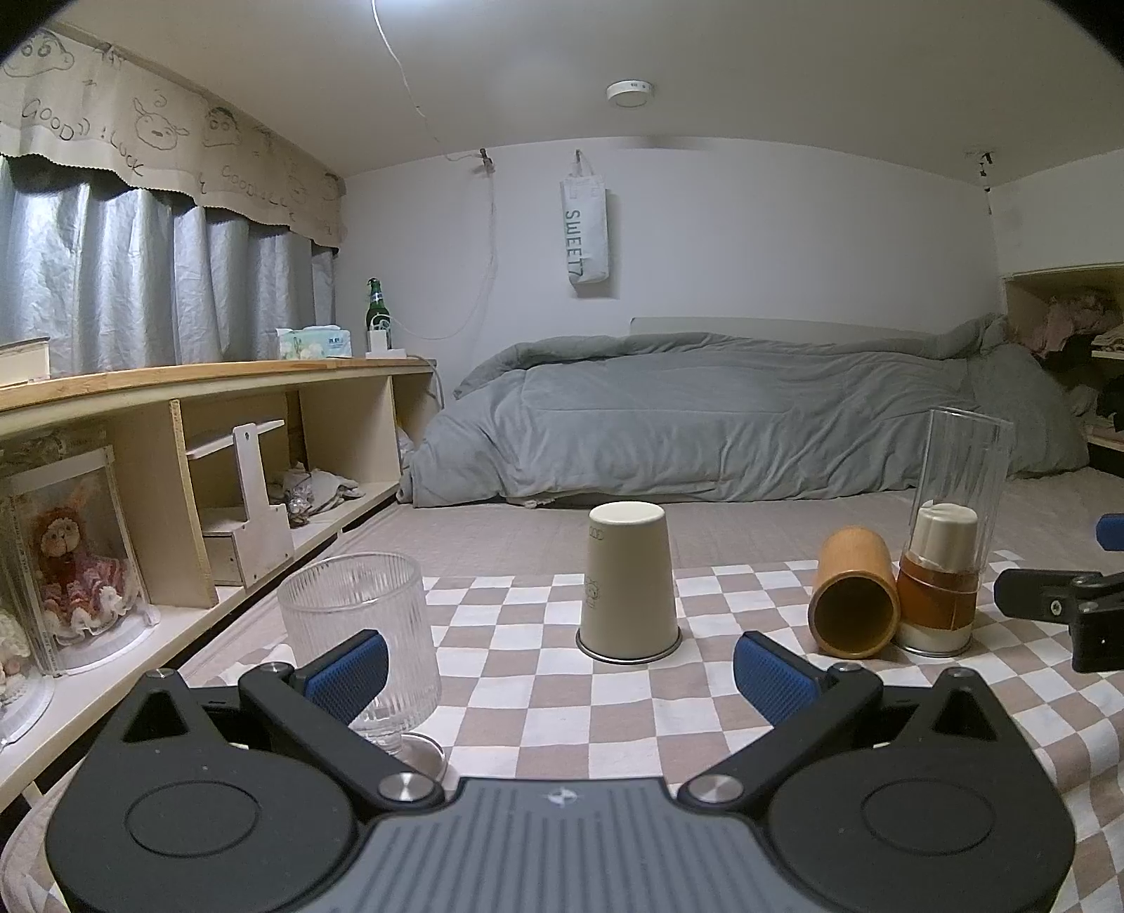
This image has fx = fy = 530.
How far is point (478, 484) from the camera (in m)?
1.078
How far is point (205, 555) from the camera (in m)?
0.519
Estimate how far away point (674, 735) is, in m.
0.288
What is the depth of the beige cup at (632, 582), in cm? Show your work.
Physical size: about 6.5 cm
Edge pixels: (585, 582), (672, 582)
Apparent size = 672 - 585 = 87 px
Distance from the camera = focal length * physical size / apparent size = 530 * 6.5 / 87 = 39.6 cm
